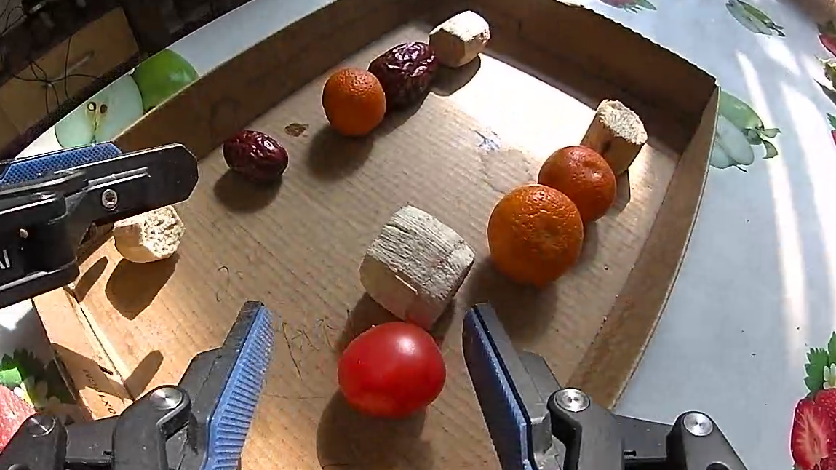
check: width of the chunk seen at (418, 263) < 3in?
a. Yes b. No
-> a. Yes
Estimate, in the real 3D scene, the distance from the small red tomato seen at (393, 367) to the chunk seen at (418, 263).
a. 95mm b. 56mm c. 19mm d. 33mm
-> d. 33mm
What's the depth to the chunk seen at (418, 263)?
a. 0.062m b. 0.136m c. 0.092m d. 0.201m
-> b. 0.136m
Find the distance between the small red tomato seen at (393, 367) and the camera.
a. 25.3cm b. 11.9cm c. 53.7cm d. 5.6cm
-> b. 11.9cm
